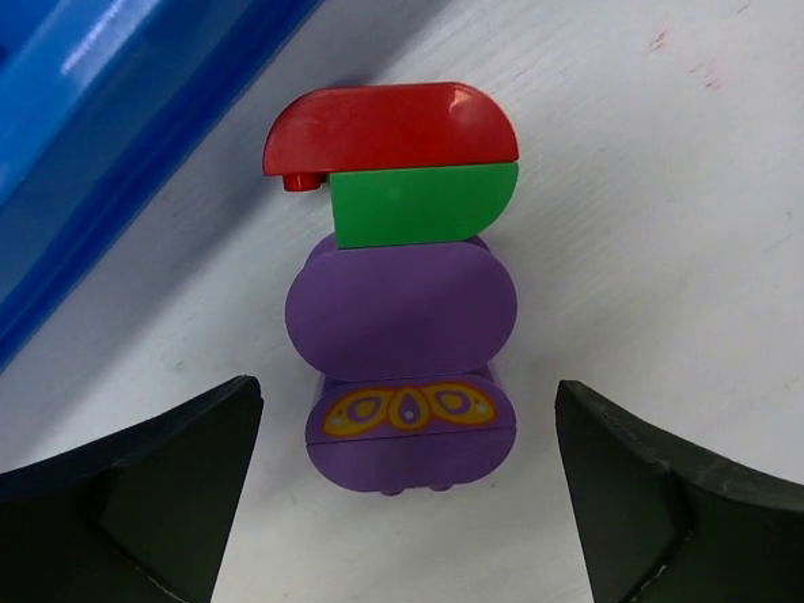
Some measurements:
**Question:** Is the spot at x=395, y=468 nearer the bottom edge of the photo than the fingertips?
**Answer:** Yes.

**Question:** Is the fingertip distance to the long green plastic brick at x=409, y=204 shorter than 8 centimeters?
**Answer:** Yes.

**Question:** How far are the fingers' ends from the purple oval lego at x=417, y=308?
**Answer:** 24 millimeters.

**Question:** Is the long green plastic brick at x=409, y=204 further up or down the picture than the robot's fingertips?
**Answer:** Up.

